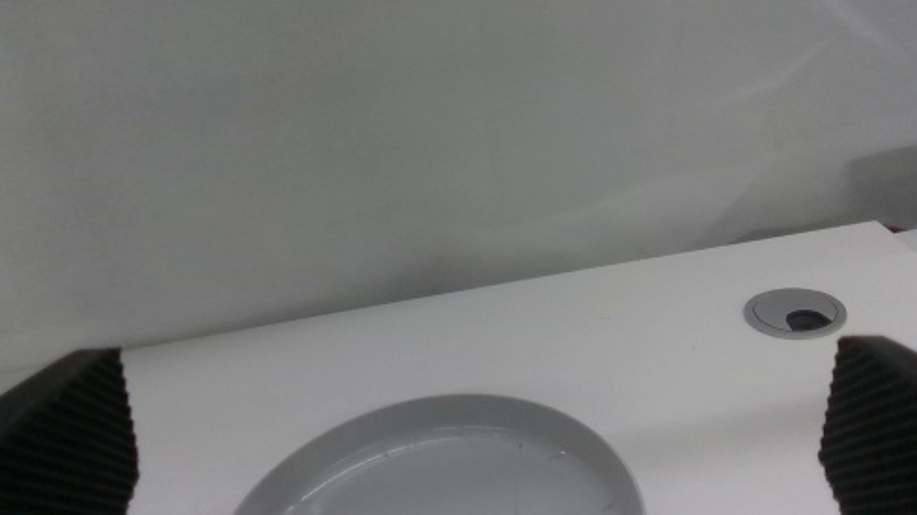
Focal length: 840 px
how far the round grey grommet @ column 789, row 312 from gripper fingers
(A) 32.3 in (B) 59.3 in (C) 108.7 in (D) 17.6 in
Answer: D
